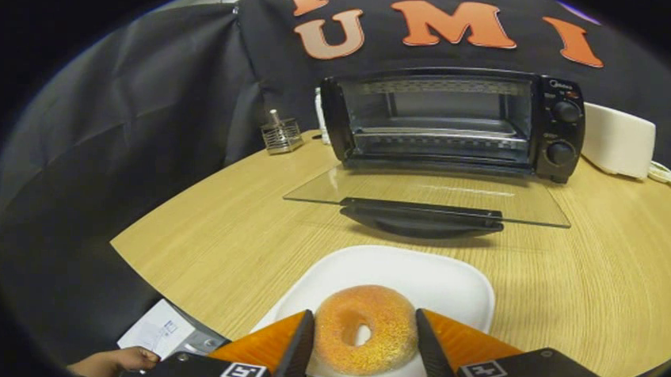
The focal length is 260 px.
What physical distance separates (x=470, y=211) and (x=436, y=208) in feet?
0.108

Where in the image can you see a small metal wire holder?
(282, 135)

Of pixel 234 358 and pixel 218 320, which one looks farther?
pixel 218 320

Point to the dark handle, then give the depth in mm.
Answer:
[421,215], 234 mm

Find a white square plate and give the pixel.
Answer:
(439, 285)

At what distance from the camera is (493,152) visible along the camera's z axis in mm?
331

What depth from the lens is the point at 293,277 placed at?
241mm

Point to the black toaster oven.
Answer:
(455, 123)

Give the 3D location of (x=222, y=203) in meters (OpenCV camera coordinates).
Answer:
(-0.220, 0.025, 0.469)

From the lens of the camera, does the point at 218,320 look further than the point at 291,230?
No

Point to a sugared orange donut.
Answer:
(364, 330)

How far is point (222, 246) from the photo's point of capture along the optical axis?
0.323 metres

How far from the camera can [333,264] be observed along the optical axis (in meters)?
0.219

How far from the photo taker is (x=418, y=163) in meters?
0.390

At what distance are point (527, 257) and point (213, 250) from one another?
374mm

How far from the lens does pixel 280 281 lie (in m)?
0.240

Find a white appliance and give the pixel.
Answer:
(617, 140)

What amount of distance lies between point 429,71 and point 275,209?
324 millimetres

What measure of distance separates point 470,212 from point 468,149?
188 mm

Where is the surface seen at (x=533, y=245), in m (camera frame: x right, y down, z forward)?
(0.194, 0.057, 0.195)

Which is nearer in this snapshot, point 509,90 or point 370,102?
point 509,90

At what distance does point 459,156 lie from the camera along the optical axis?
35.8 centimetres

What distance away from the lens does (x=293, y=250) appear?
0.925 ft
